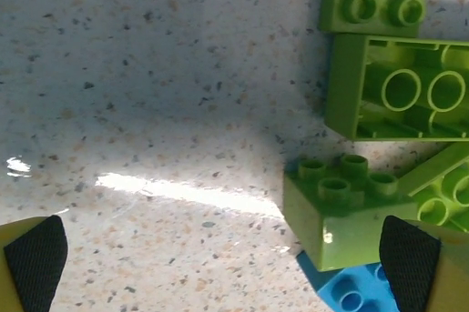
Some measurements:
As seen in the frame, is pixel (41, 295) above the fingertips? no
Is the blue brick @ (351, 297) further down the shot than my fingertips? yes
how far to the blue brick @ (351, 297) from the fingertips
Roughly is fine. 0.07 m
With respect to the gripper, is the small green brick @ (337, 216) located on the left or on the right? right
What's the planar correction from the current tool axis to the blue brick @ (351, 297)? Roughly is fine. right: 0.05 m, down: 0.05 m
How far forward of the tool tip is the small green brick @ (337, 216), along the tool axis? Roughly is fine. 0.01 m
